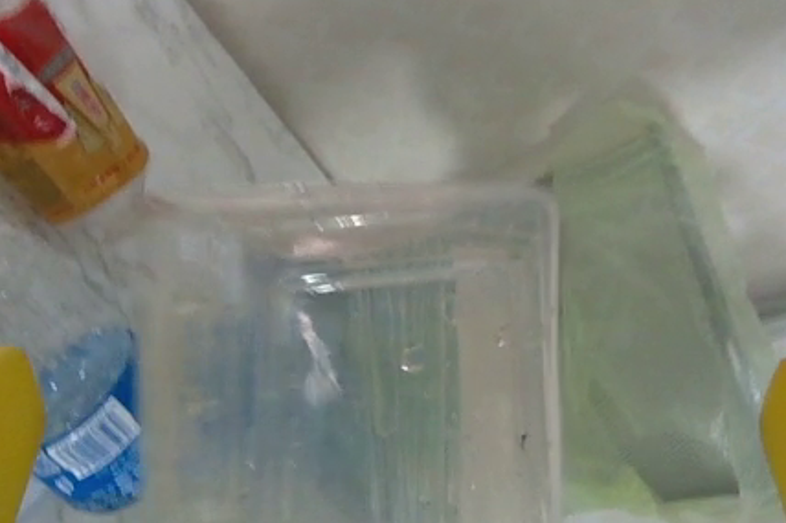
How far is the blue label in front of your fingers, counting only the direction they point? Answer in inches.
4.3 inches
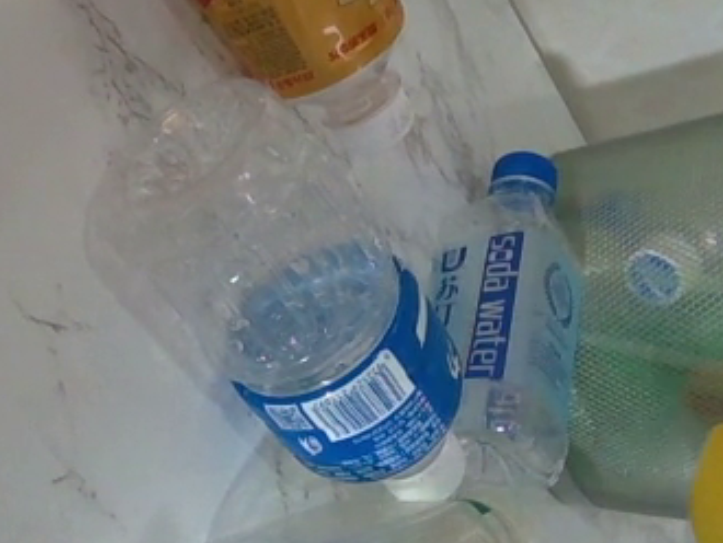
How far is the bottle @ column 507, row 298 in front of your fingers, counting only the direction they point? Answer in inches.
8.9 inches
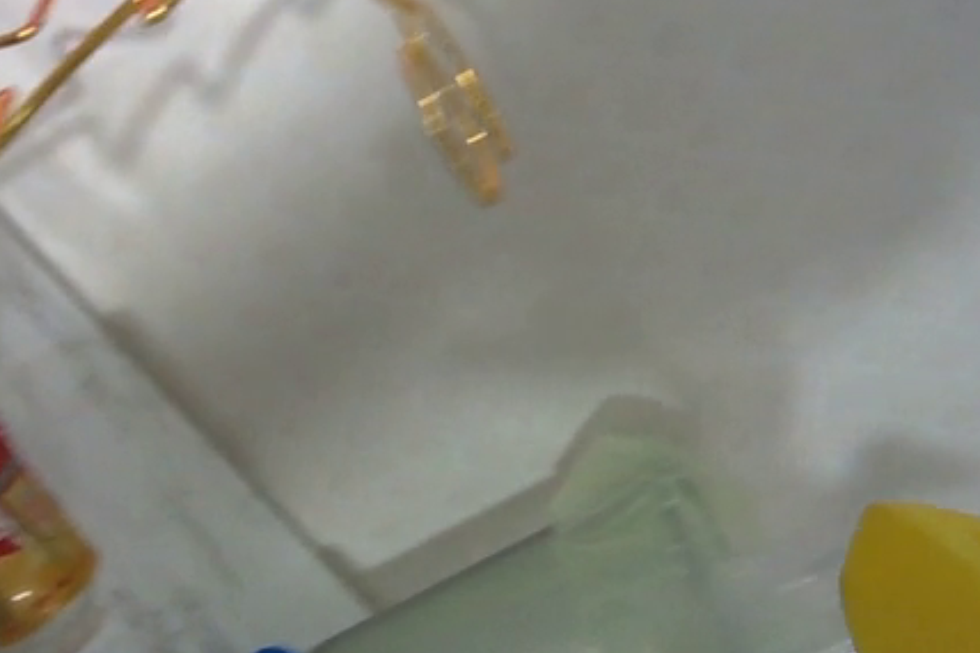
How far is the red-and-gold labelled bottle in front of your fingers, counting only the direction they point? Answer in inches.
7.5 inches
